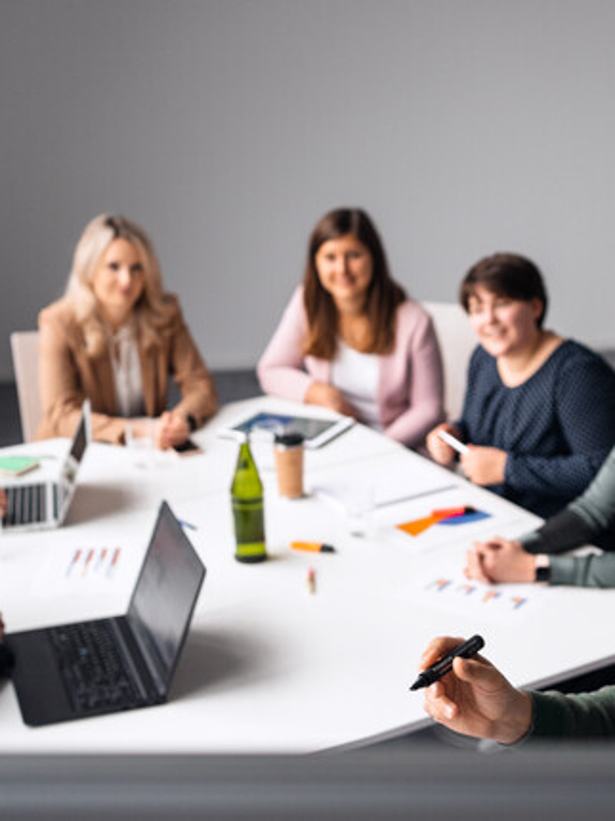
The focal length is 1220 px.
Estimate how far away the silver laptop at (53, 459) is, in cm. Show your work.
Endpoints: (86, 404), (5, 528)
Actual size ≈ 38.1 cm
Size in pixels = √((86 - 5)² + (528 - 404)²) = 148 px
Distance = focal length · actual size / size in pixels = 1220 · 38.1 / 148 = 314.1 cm
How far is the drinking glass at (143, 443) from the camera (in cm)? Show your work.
Endpoints: (144, 417), (144, 469)
Actual size ≈ 15.2 cm
Size in pixels = 469 - 417 = 52 px
Distance = focal length · actual size / size in pixels = 1220 · 15.2 / 52 = 356.6 cm
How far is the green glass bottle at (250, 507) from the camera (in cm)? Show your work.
Endpoints: (243, 435), (251, 563)
Actual size ≈ 29.8 cm
Size in pixels = √((251 - 243)² + (563 - 435)²) = 128 px
Distance = focal length · actual size / size in pixels = 1220 · 29.8 / 128 = 284.0 cm
